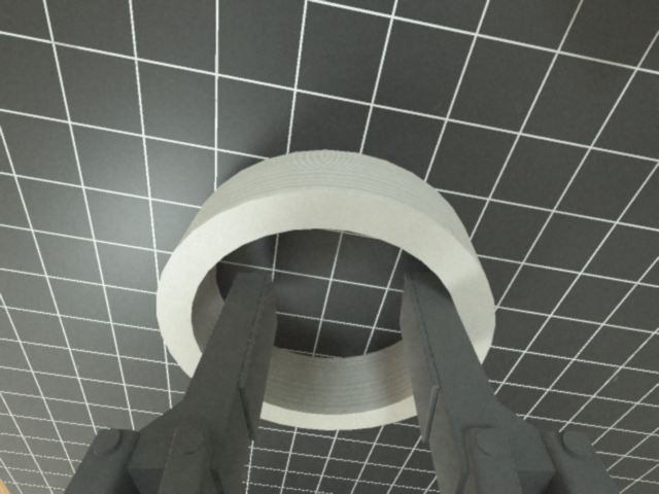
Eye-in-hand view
closer to camera (pixel (x=72, y=302) vs pixel (x=29, y=190)):
pixel (x=29, y=190)
pixel (x=240, y=146) distance from viewpoint (cm):
10.7
depth to pixel (x=344, y=278) (cm):
13.2
